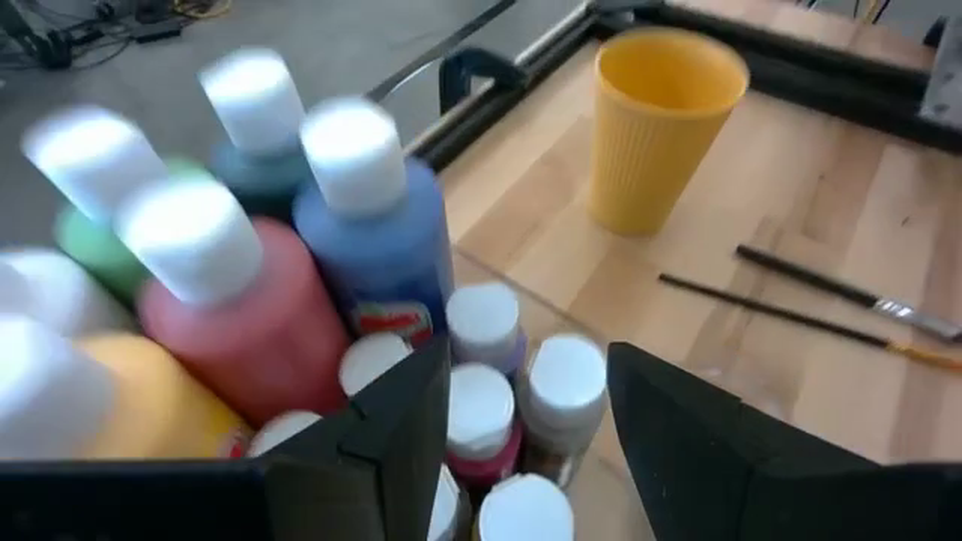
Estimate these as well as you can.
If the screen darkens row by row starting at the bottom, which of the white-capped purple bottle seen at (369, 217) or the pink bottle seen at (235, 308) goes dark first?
the pink bottle

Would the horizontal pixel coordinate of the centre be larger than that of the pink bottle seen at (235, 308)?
yes

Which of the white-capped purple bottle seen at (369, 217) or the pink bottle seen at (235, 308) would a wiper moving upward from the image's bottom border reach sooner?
the pink bottle

